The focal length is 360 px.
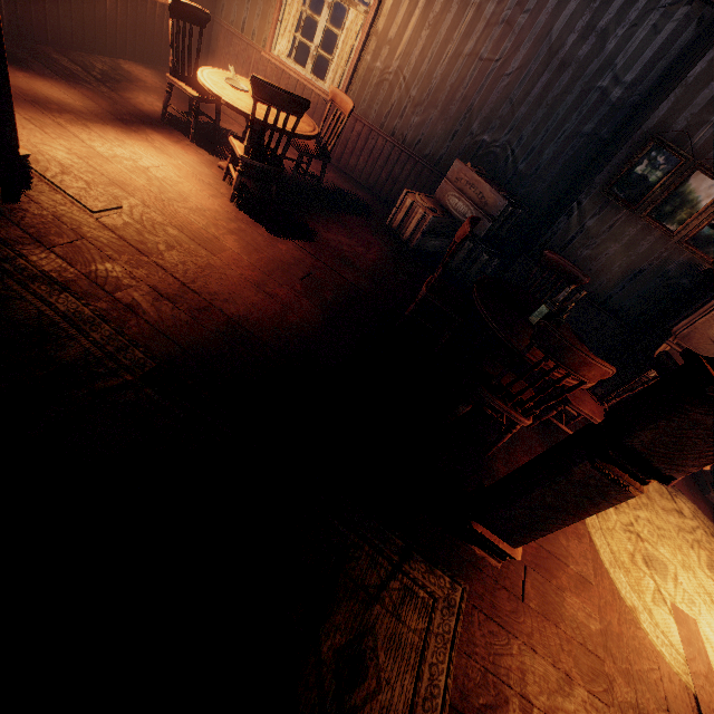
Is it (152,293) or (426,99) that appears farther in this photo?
(426,99)

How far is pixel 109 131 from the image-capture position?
3.80 meters

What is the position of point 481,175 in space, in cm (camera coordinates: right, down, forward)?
(177, -259, 509)

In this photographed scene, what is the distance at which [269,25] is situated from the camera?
582 cm

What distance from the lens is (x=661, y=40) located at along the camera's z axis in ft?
14.1

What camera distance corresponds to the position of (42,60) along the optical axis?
416 cm

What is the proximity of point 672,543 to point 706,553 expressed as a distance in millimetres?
528

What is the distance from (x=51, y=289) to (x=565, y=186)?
20.6 ft

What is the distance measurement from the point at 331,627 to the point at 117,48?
743 centimetres

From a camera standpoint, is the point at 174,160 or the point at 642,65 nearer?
the point at 174,160

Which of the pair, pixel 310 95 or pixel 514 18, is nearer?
pixel 514 18

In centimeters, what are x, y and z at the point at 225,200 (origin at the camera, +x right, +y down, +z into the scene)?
(-144, -173, 393)

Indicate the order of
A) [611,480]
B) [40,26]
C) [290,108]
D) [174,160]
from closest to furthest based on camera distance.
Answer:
1. [611,480]
2. [290,108]
3. [174,160]
4. [40,26]

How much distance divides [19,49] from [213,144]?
7.14 ft

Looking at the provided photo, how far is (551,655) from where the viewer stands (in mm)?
2137

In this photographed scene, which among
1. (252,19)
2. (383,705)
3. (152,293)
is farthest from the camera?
(252,19)

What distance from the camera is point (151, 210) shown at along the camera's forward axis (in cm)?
323

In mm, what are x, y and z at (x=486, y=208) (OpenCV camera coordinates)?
(1758, -2014, 4828)

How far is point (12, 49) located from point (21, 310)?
13.9ft

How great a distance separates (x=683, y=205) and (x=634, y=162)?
0.73 meters

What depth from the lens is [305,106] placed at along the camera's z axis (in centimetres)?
348

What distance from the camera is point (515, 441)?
134 inches

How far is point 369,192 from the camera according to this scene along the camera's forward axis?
249 inches
